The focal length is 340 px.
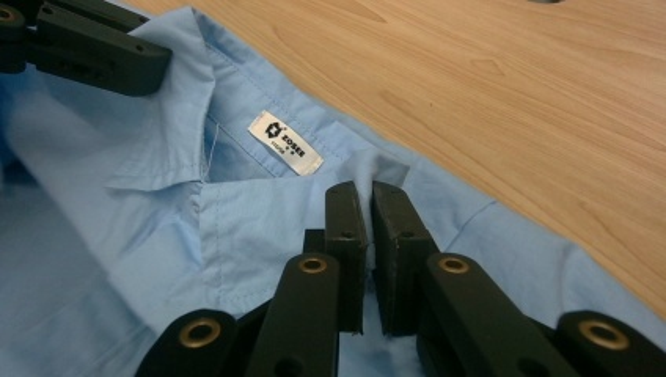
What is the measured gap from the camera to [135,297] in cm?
12.1

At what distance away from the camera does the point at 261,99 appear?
13.9 cm

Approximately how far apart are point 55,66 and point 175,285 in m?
0.077

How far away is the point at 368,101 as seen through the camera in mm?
197

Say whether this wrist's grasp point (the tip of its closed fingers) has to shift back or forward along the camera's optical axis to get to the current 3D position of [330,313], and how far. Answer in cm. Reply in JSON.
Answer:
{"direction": "back", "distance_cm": 5.5}

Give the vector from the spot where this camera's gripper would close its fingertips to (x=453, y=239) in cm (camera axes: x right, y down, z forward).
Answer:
(4.3, 1.3, 3.3)

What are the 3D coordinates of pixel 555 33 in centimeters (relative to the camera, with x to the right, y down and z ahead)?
(14.5, -10.1, 21.9)

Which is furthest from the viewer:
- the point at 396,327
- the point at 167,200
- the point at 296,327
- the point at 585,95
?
the point at 585,95

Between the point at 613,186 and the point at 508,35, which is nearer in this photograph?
the point at 613,186

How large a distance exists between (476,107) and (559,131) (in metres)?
0.045

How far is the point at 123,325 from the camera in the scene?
12.0 centimetres

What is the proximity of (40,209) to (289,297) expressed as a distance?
170 millimetres

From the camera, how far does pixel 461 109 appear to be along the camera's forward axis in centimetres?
19.3

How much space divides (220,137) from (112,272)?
0.218ft

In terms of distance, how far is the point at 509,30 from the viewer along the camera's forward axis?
221 millimetres

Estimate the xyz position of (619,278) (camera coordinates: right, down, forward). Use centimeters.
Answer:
(12.6, 3.9, 14.8)

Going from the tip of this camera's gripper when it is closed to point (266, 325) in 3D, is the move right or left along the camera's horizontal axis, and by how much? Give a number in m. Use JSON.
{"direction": "left", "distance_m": 0.019}

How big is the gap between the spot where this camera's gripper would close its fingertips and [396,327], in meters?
0.043

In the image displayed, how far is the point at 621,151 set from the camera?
0.581 ft

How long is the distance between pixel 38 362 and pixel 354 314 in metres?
0.112

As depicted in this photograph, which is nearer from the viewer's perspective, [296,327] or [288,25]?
[296,327]

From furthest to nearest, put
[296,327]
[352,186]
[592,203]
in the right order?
[592,203], [352,186], [296,327]

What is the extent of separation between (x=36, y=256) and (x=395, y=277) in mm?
154

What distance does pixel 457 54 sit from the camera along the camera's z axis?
213 mm

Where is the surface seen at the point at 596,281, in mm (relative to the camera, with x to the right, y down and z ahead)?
(94, 33, 120)

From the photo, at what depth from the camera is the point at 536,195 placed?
0.167 meters

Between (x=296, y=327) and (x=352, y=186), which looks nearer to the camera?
(x=296, y=327)
